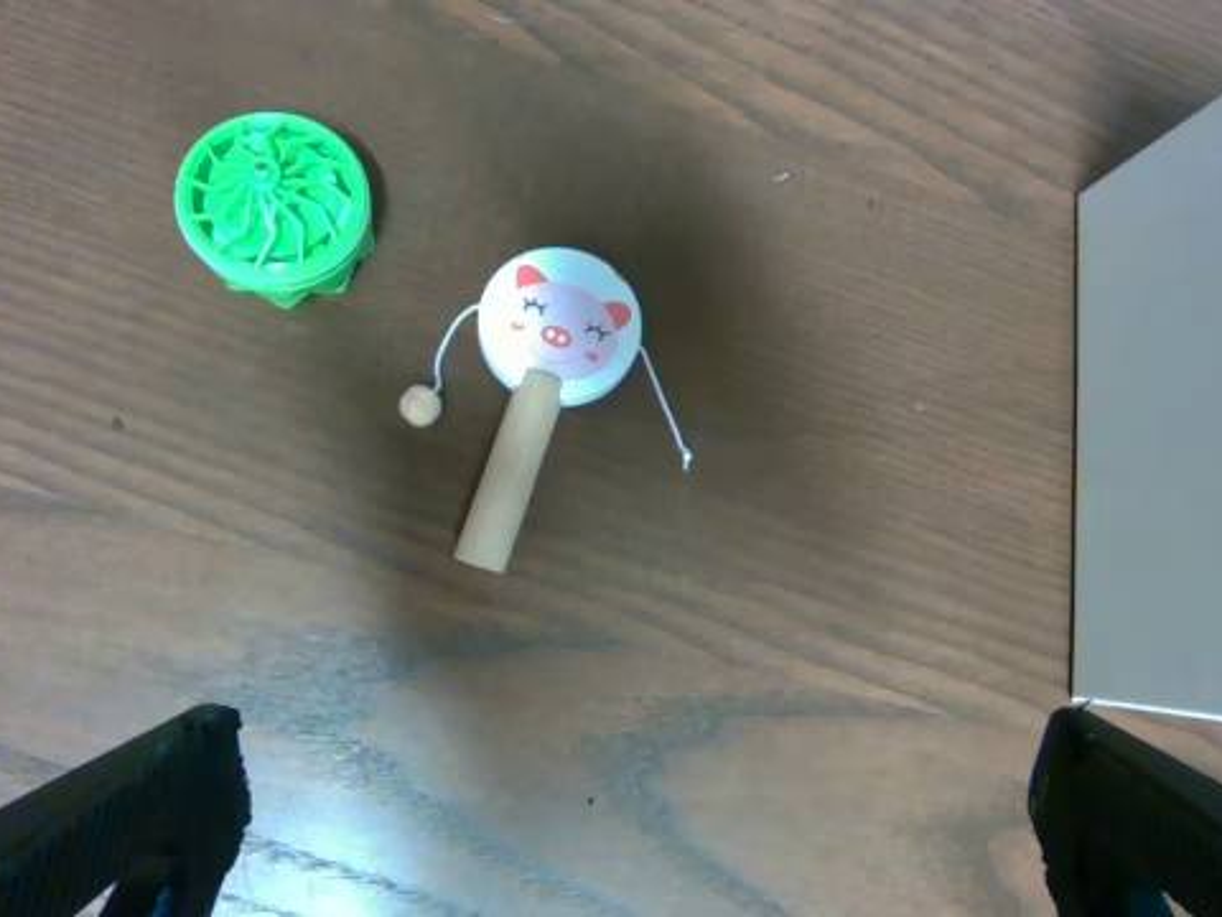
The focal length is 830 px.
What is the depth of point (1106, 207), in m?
0.29
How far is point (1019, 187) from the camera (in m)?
0.31
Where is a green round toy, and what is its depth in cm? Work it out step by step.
Pixel: (273, 192)
Edges: (214, 270), (342, 142)
Apparent size = sqrt((342 - 214)^2 + (270 - 142)^2) = 181 px
Actual size: about 5.1 cm
Depth = focal length * actual size / apparent size = 830 * 5.1 / 181 = 23.4 cm
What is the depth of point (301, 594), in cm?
23.3
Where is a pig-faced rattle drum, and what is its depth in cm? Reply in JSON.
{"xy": [561, 322], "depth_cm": 25.1}
